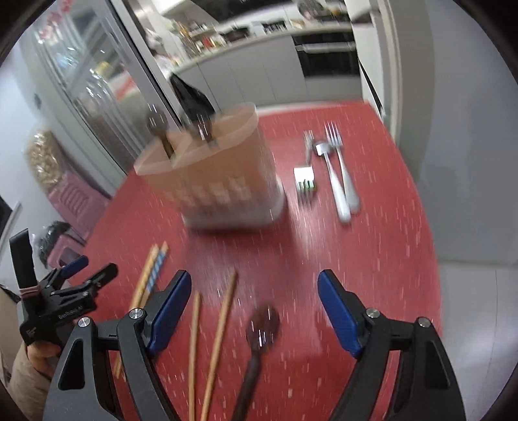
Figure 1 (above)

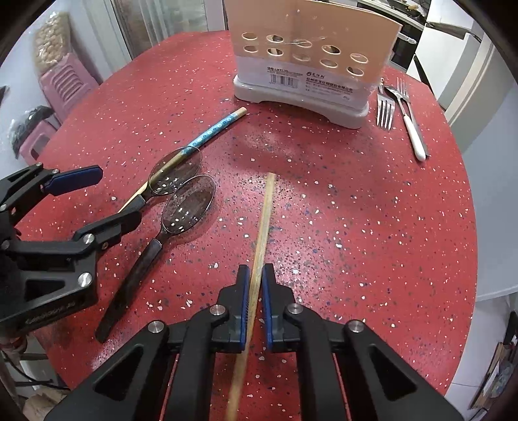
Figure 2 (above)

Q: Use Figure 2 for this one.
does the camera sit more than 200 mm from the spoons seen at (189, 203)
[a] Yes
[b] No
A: b
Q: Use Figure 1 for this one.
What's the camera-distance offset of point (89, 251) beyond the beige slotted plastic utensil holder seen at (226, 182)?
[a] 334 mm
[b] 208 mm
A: b
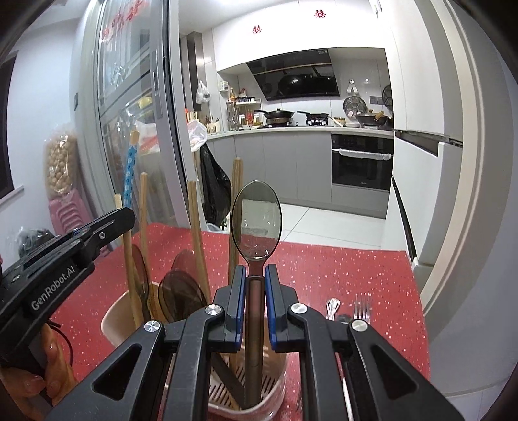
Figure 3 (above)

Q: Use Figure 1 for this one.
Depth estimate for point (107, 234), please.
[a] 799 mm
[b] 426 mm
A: b
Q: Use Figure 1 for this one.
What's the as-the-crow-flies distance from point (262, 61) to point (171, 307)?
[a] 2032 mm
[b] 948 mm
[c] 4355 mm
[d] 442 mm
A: a
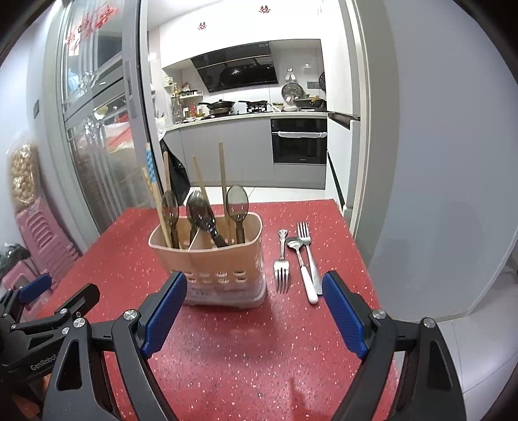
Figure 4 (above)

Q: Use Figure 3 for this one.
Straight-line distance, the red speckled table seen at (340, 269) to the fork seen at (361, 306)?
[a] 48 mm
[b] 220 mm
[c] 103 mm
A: c
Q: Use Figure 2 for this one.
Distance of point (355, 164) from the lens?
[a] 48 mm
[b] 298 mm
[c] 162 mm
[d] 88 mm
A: c
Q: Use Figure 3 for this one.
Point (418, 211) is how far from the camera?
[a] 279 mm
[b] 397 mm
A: b
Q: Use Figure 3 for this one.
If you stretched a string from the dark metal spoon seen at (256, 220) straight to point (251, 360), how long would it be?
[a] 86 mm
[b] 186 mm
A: a
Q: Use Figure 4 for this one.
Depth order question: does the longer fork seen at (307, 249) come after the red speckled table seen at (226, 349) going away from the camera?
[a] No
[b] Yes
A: b
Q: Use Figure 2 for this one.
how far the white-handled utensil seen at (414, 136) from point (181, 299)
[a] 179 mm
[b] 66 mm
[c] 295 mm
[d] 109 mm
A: c
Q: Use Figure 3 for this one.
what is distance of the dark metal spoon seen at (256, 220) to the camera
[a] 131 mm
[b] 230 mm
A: a
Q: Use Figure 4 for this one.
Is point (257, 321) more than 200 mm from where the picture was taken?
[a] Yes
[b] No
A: a
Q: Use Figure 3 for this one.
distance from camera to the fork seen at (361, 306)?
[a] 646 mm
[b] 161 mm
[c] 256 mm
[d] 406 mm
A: c
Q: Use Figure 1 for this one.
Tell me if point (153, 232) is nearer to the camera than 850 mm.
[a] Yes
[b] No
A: a
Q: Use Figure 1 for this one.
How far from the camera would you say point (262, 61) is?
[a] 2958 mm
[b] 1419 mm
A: b
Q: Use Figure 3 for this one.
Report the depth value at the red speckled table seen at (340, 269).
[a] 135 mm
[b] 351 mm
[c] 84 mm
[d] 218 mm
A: b
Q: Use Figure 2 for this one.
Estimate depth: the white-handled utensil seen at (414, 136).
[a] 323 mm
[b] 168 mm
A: b
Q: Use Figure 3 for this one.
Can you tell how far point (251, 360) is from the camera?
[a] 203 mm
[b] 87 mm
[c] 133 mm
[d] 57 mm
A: b
